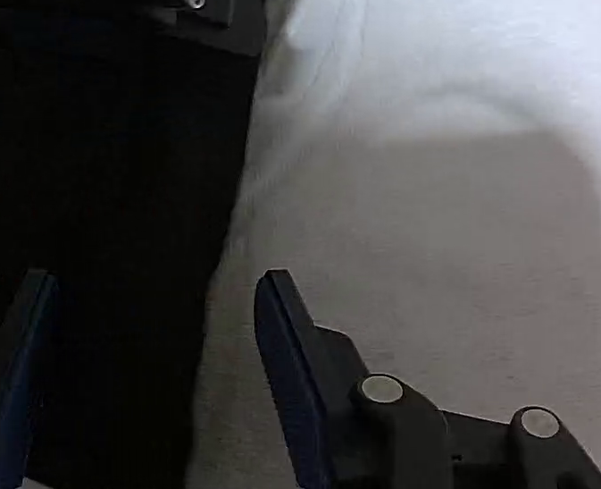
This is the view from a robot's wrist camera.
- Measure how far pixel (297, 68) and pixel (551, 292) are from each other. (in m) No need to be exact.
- 0.11 metres
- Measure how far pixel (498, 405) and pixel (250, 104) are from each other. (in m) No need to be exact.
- 0.12 metres
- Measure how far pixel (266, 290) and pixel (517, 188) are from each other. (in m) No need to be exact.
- 0.08 metres
